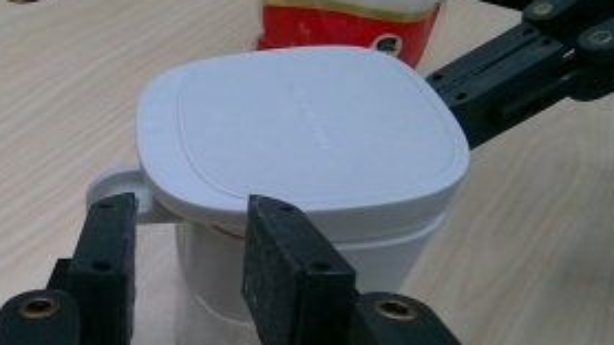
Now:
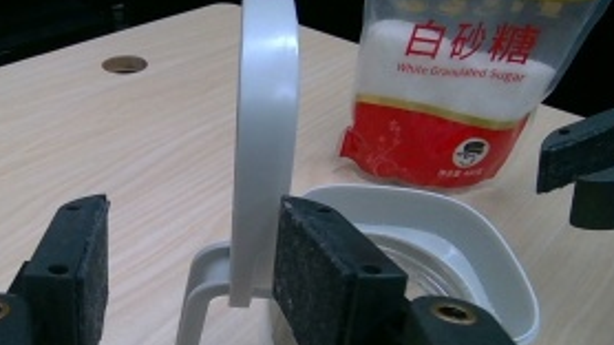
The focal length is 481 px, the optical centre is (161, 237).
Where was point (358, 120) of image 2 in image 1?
[267, 26]
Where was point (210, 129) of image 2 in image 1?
[121, 54]
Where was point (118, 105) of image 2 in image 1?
[21, 37]
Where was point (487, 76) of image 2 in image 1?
out of view
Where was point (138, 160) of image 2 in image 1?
[42, 95]
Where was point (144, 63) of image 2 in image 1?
out of view
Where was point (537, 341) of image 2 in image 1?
[450, 237]
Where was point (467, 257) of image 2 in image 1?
hidden
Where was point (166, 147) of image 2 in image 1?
[73, 77]
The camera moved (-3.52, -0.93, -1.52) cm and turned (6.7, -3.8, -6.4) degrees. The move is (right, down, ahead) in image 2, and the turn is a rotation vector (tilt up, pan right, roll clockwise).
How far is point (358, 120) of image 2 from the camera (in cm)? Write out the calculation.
Match in image 1: (267, 26)
Lens distortion: small
Without the rotation = (267, 26) rotated by (-6.7, 3.8, 6.4) degrees = (315, 101)
Disparity in x = 315 - 358 = -43 px
Pixels from centre = 315 - 161 = 154 px
Depth = (focal length * move right - pixels from centre * move ahead) / disparity = (481 * (-3.52) - 154 * (-1.52)) / (-43) = (-1693.12 - (-234.08)) / (-43) = -1459.04 / (-43) = 33.9 cm
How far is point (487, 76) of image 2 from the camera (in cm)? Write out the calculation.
Match in image 1: out of view, so can't triangulate
Estimated depth ≈ 29.8 cm
